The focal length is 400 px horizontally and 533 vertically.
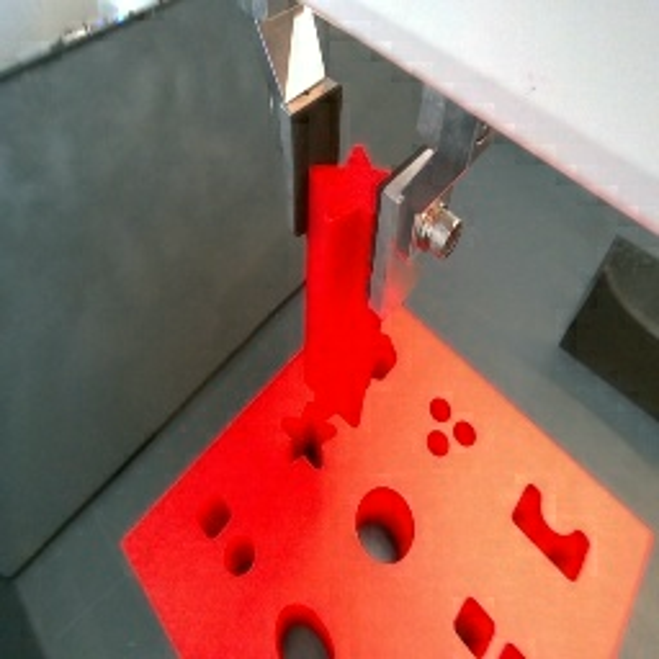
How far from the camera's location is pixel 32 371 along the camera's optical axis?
274 millimetres

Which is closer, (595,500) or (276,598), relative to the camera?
(276,598)

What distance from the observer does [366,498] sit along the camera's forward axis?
0.259 metres

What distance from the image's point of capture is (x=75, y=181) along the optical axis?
0.945ft

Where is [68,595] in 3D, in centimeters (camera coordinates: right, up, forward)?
(-17.1, -13.4, 27.0)

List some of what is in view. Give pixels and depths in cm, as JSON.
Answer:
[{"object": "board", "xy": [490, 580], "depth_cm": 23.1}]

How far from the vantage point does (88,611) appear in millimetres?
265

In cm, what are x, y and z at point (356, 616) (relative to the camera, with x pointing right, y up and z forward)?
(1.9, -11.8, 22.1)

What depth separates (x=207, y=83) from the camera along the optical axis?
339 mm

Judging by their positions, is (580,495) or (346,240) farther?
(580,495)

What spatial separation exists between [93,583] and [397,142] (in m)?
0.424

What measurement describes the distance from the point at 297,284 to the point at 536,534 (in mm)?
249

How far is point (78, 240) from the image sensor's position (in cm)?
28.9

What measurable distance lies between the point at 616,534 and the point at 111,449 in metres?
0.344

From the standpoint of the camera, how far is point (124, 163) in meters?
0.306

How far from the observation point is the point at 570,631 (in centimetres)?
21.9

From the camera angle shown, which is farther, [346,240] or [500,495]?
[500,495]

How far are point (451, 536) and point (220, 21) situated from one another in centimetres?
35.2
